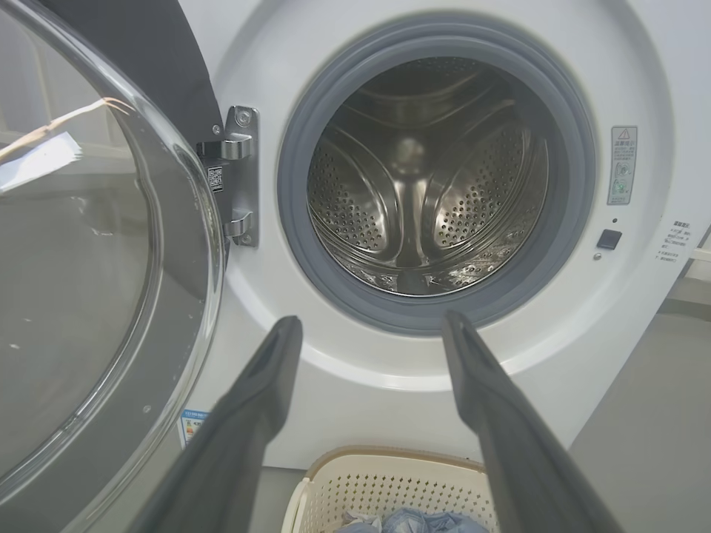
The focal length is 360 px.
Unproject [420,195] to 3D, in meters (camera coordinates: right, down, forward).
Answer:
(0.122, -0.133, 0.680)

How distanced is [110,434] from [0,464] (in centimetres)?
6.0

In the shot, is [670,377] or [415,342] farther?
[670,377]

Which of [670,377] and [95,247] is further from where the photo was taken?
[670,377]

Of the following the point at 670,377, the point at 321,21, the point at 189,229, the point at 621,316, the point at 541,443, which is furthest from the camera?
the point at 670,377

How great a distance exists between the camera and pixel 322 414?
0.486m

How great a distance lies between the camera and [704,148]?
307mm

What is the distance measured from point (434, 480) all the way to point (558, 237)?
35.0 cm

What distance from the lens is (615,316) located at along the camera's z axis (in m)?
0.398

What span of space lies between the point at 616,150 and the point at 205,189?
36.3cm

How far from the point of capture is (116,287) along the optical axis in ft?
0.820

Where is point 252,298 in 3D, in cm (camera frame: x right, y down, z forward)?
(-11.4, 3.6, 41.5)

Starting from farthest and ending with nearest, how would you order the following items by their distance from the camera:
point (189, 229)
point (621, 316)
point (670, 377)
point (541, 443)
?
point (670, 377), point (621, 316), point (189, 229), point (541, 443)

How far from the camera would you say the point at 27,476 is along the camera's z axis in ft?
0.749

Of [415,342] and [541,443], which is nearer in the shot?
[541,443]

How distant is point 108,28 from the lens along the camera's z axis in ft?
0.620

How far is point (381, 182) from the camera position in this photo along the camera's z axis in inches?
26.60

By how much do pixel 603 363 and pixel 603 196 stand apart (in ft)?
0.707

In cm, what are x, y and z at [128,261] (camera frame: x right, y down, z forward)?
(-15.0, -0.3, 24.9)

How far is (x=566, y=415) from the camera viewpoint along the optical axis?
18.84 inches

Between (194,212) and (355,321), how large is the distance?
0.871 ft

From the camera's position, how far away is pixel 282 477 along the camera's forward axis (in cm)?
55.2

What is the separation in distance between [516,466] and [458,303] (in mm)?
389
